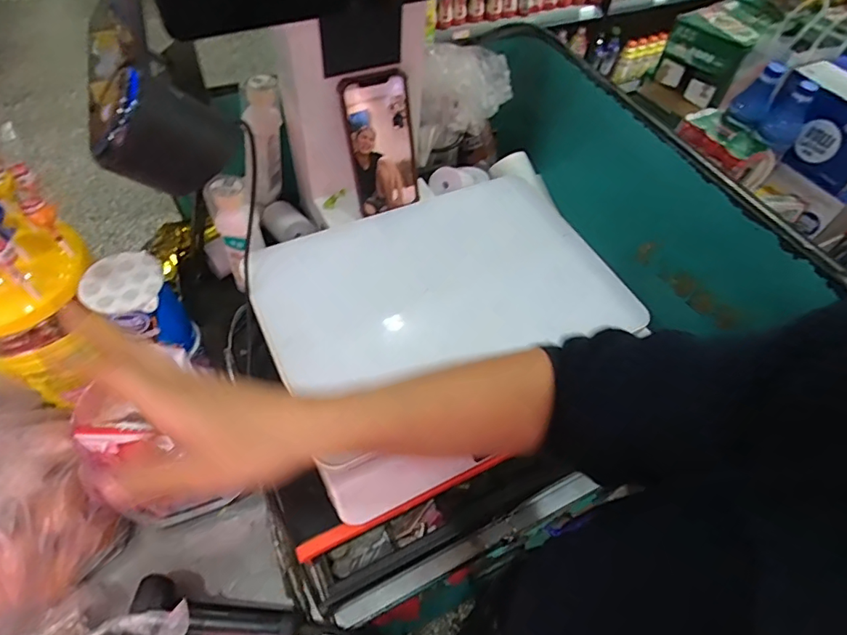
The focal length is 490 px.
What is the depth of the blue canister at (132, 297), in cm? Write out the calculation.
Edge pixels: (82, 276), (200, 341)
Physical span across the line of sight ~ 13.7 cm
Apparent span = sqrt((200 - 82)**2 + (341 - 276)**2) = 135 px
Distance = focal length * physical span / apparent span = 490 * 13.7 / 135 = 49.7 cm
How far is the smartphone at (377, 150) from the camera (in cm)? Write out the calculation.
Edge pixels: (370, 72), (397, 207)
Physical span across the line of sight ~ 15.1 cm
Apparent span = sqrt((397 - 370)**2 + (207 - 72)**2) = 138 px
Distance = focal length * physical span / apparent span = 490 * 15.1 / 138 = 53.6 cm
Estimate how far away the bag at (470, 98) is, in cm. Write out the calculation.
Edge pixels: (427, 45), (426, 166)
Physical span across the line of sight ~ 14.9 cm
Apparent span = sqrt((427 - 426)**2 + (166 - 45)**2) = 121 px
Distance = focal length * physical span / apparent span = 490 * 14.9 / 121 = 60.3 cm
